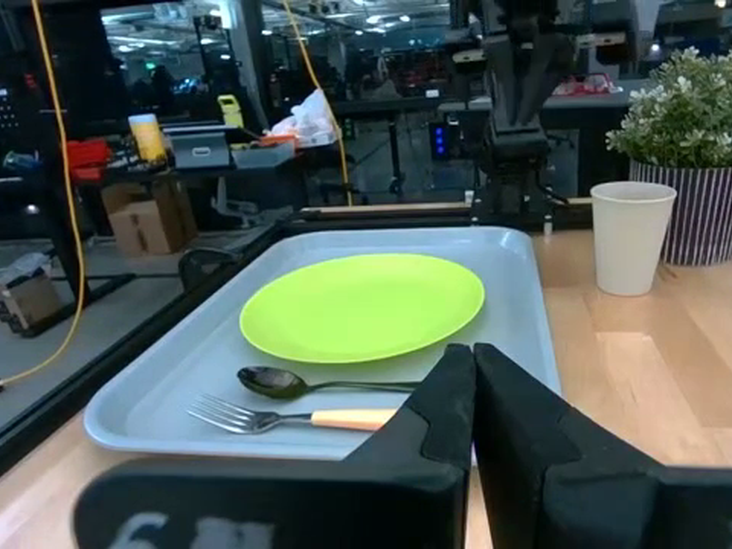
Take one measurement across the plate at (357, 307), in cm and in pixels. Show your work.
Physical size ≈ 24.1 cm
Edge pixels: (241, 328), (482, 288)
Apparent size = √((482 - 241)² + (328 - 288)²) = 244 px
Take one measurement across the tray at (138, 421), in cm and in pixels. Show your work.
Physical size ≈ 38.2 cm
Edge pixels: (102, 388), (543, 304)
Apparent size = √((543 - 102)² + (388 - 304)²) = 449 px
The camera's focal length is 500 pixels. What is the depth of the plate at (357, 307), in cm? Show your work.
Distance from the camera = focal length × physical size / apparent size = 500 × 24.1 / 244 = 49.4 cm
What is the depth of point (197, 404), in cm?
40.2
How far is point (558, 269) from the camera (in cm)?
60.9
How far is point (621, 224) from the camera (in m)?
0.49
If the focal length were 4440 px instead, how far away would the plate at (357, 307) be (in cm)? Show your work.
Distance from the camera = focal length × physical size / apparent size = 4440 × 24.1 / 244 = 438.5 cm
